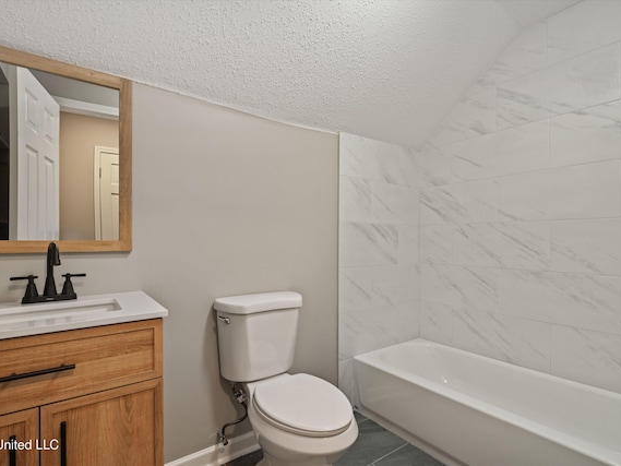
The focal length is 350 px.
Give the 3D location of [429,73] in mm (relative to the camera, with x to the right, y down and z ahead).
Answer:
(739, -989, 2168)

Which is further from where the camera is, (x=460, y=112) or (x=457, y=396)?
(x=460, y=112)

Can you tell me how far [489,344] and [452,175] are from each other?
3.83 feet

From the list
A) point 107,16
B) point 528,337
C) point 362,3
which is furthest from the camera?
point 528,337

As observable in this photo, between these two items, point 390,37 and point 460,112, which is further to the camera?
point 460,112

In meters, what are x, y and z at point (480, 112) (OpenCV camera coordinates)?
(1.14, -0.80, 2.33)

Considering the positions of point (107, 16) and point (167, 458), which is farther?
point (167, 458)

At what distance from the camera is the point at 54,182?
1449mm

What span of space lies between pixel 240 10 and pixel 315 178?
0.98 metres

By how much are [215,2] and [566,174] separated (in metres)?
1.96

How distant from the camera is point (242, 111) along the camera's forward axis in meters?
1.92

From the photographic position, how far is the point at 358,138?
7.83 ft

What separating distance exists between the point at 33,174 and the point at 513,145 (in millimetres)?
2489

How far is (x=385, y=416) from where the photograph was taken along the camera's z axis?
2.08m

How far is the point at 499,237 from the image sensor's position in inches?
87.4

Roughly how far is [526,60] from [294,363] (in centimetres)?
230

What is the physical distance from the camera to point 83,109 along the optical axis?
151 cm

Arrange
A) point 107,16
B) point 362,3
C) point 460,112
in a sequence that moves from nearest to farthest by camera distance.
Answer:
1. point 107,16
2. point 362,3
3. point 460,112

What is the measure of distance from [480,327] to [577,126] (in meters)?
1.32

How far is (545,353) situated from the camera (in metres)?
1.99

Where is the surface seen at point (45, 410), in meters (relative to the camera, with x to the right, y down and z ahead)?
(-0.78, 0.52, 1.03)

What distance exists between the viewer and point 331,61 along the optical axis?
1.86m

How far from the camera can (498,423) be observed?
1.53m
